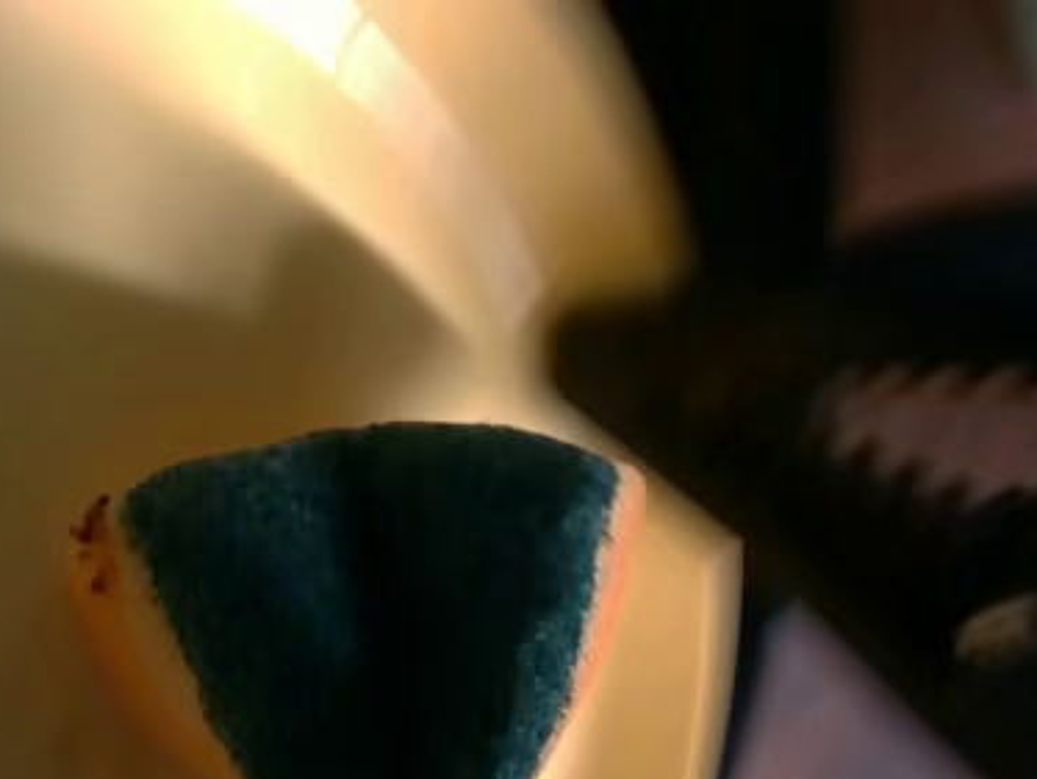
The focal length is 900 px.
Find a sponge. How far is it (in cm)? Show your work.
Position in the image: (345, 583)
Edge pixels: (125, 495), (556, 730)
Size in the image = √((556 - 125)² + (730 - 495)²) = 491 px
Physical size ≈ 4.5 cm
Distance = focal length × physical size / size in the image = 900 × 4.5 / 491 = 8.2 cm
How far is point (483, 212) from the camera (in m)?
0.125
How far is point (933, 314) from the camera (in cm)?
8.6
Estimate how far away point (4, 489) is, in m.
0.091
